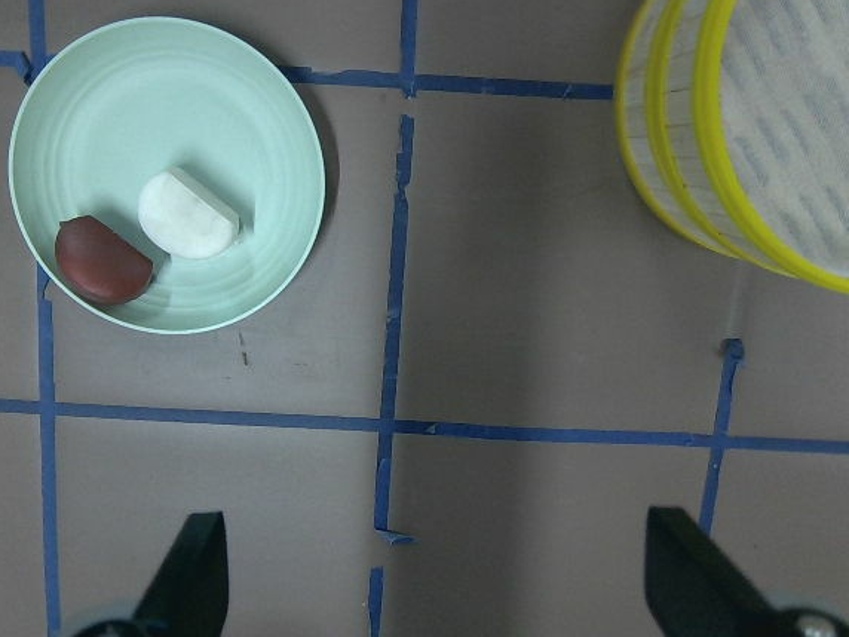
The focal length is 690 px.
the plate physical width ... 19.7 centimeters
